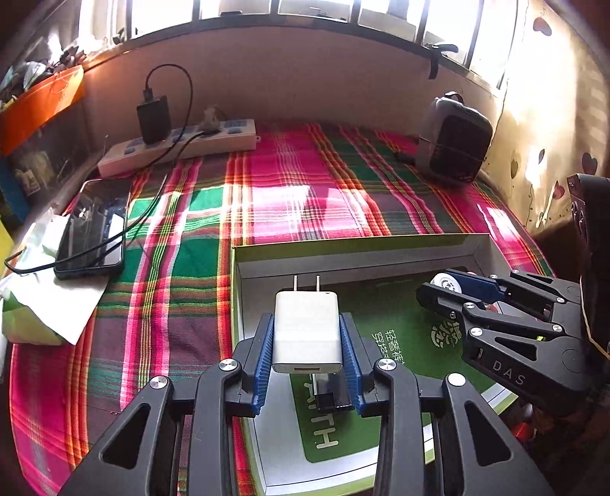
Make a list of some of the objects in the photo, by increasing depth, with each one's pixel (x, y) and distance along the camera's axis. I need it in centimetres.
green cardboard box: [293, 448]; 10.0 cm
black plastic part: [331, 393]; 11.6 cm
black power adapter: [153, 114]; 23.3 cm
black portable speaker: [455, 138]; 25.0 cm
white power strip: [234, 135]; 27.9 cm

